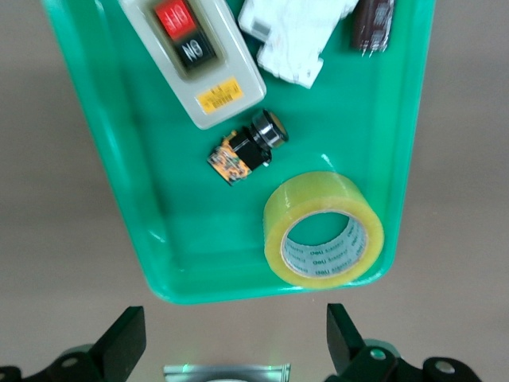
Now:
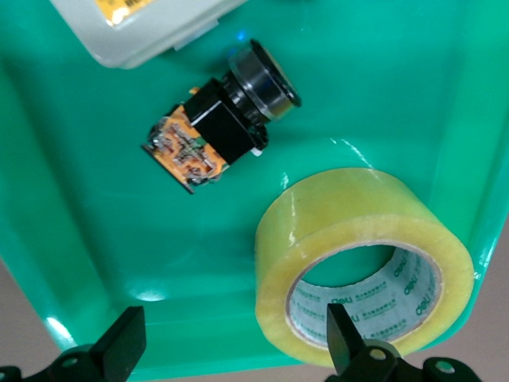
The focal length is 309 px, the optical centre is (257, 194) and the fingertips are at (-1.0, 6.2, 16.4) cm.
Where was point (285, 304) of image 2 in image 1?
[281, 246]
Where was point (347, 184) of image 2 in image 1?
[315, 180]
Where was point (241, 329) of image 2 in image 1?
[253, 273]
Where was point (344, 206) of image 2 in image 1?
[312, 192]
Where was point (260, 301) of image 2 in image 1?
[267, 245]
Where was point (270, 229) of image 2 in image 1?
[272, 206]
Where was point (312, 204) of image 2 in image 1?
[295, 191]
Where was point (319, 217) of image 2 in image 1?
[298, 198]
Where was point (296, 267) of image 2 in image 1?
[286, 224]
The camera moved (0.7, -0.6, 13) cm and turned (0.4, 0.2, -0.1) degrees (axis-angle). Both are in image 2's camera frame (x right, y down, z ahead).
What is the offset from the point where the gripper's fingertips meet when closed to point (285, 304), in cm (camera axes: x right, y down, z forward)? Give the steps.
Same point in image 1: (281, 246)
Lens distortion: small
With the camera's turn undone = (281, 246) rotated by (-0.4, -0.2, 0.1) degrees = (280, 248)
Parallax in y = 248 − 304 = -56 px
Pixels from centre = 248 − 194 = 54 px
Depth = (focal length × move down − pixels from centre × move ahead) ÷ parallax = (309 × (-0.6) − 54 × 13) ÷ (-56) = (-185.4 − 702) ÷ (-56) = -887.4 ÷ (-56) = 15.8 cm
Right of the camera = (x − centre x) × depth ÷ focal length = (285 − 257) × 15.8 ÷ 309 = 1.4 cm
Down from the camera = (y − centre y) × depth ÷ focal length = (304 − 194) × 15.8 ÷ 309 = 5.6 cm
From the fingertips = (right, down, depth) − fingertips = (1.4, 5.6, 15.8) − (-1.0, 6.2, 16.4) = (2.4, -0.6, -0.6) cm
Would closing now pinch that exact spot? maybe
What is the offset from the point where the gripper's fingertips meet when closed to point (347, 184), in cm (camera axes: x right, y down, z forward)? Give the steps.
Same point in image 1: (315, 180)
Lens distortion: small
With the camera's turn undone = (315, 180) rotated by (-0.4, -0.2, 0.1) degrees = (314, 182)
Parallax in x = 314 − 347 = -33 px
Pixels from centre = 314 − 257 = 57 px
Depth = (focal length × move right − pixels from centre × move ahead) ÷ parallax = (309 × 0.7 − 57 × 13) ÷ (-33) = (216.3 − 741) ÷ (-33) = -524.7 ÷ (-33) = 15.9 cm
Right of the camera = (x − centre x) × depth ÷ focal length = (347 − 257) × 15.9 ÷ 309 = 4.6 cm
Down from the camera = (y − centre y) × depth ÷ focal length = (184 − 194) × 15.9 ÷ 309 = -0.5 cm
From the fingertips = (right, down, depth) − fingertips = (4.6, -0.5, 15.9) − (-1.0, 6.2, 16.4) = (5.6, -6.7, -0.5) cm
Would closing now pinch that exact spot? no
